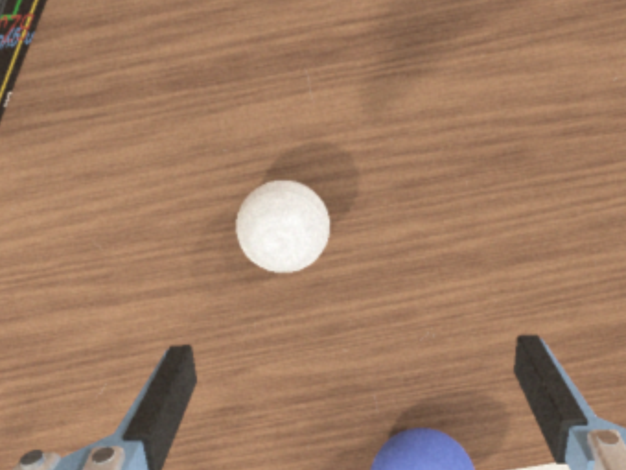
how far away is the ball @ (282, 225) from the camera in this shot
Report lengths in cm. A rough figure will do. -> 23 centimetres
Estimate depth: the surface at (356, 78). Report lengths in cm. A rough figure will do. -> 24 centimetres
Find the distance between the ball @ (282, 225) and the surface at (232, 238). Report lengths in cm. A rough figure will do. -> 5 centimetres
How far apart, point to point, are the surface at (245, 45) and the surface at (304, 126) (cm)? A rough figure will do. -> 4 centimetres
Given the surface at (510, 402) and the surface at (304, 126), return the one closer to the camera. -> the surface at (304, 126)
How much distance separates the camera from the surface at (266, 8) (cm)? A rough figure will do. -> 23 centimetres
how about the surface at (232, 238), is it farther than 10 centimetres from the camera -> yes
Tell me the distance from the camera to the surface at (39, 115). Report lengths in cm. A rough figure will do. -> 25 centimetres
